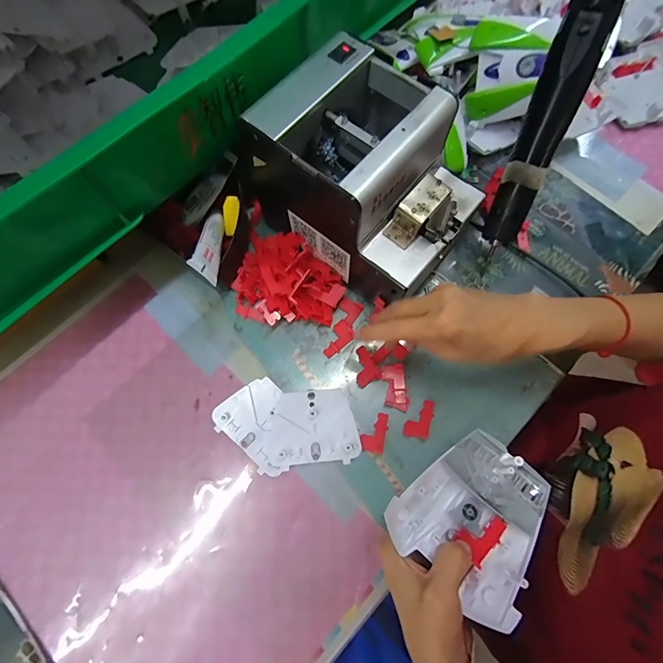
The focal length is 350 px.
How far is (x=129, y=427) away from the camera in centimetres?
34.3

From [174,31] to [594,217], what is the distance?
1.623ft

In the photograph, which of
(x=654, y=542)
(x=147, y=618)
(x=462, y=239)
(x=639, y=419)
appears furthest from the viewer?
(x=462, y=239)

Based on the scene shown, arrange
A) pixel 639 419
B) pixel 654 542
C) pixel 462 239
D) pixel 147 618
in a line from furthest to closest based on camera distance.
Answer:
pixel 462 239
pixel 147 618
pixel 639 419
pixel 654 542

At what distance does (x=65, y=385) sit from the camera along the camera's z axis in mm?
353

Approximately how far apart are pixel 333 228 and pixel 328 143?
0.085 meters

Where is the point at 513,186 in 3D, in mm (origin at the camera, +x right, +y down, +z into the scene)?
(170, -136, 327)

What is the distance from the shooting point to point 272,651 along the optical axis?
288 millimetres

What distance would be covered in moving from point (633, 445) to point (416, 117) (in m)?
0.279

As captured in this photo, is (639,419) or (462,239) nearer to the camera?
(639,419)

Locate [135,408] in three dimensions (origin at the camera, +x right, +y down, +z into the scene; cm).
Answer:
(-19.6, 7.6, 34.7)

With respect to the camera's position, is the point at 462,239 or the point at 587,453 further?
the point at 462,239

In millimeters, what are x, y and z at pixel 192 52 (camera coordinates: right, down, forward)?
(-123, -246, 303)

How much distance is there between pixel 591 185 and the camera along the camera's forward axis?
0.415 m

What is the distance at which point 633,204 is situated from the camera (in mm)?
398

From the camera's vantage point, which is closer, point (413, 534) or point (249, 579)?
point (413, 534)

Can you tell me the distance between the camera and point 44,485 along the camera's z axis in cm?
32.5

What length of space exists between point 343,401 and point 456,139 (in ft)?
1.055

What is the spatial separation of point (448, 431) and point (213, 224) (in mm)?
302

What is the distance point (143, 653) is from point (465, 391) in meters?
0.358

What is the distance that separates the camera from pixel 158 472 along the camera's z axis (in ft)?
1.079

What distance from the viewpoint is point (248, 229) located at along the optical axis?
0.393 m

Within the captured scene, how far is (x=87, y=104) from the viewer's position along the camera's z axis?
0.969 feet
